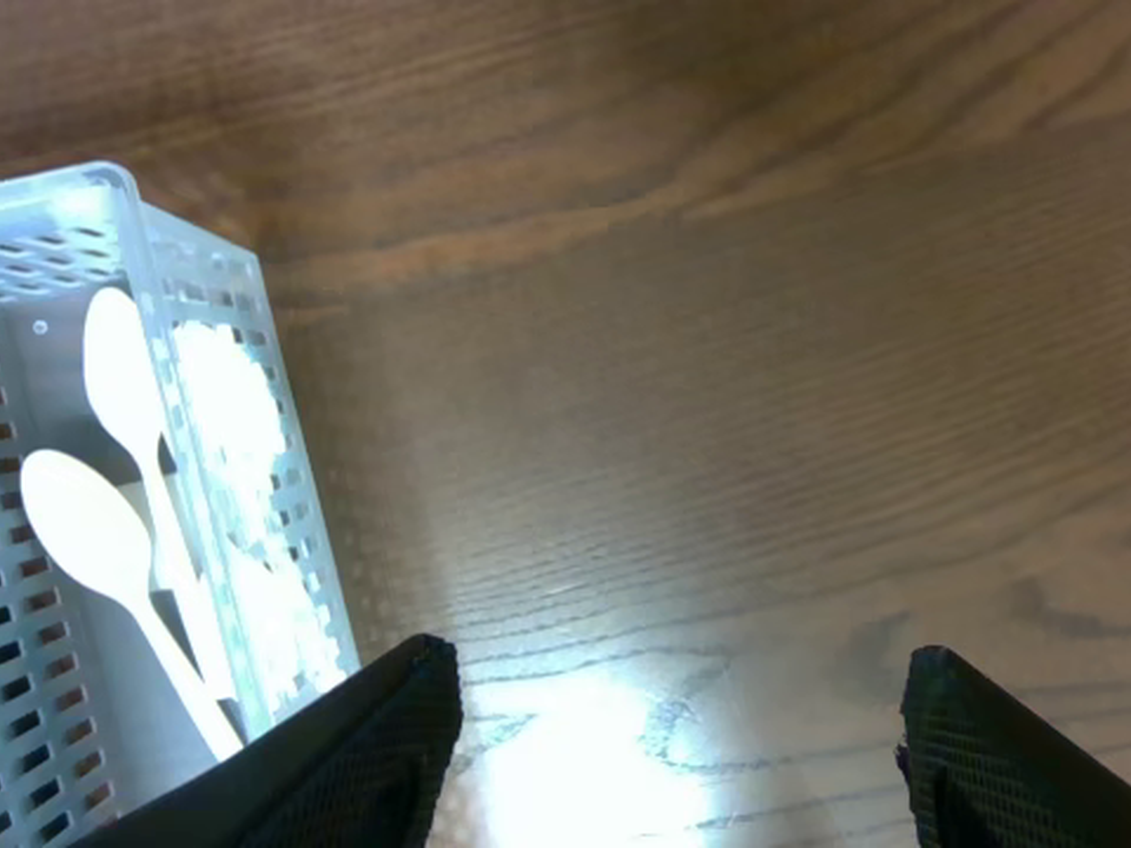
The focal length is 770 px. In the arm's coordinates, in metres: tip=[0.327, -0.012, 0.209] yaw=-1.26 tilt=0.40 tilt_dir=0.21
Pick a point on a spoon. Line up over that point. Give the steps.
Spoon: at (114, 352)
Going straight down, the gripper lands at: (656, 490)
Error right in the picture ≈ -0.212 m
Error up in the picture ≈ 0.055 m
Picture right, in the arm's axes = (cos(yaw), sin(yaw)) = (cos(-1.26), sin(-1.26)) = (0.306, -0.952)
Picture up, in the arm's axes = (-sin(yaw), cos(yaw)) = (0.952, 0.306)
Move = error right · picture right + error up · picture up = -0.212 · (0.306, -0.952) + 0.055 · (0.952, 0.306) = (-0.013, 0.219) m
Target = tip + move = (0.327, -0.012) + (-0.013, 0.219) = (0.314, 0.207) m
Length of the move = √((-0.013)² + 0.219²) = 0.219 m
Lined up before moving (within 0.02 m)? 0.219 ≥ 0.02, so no
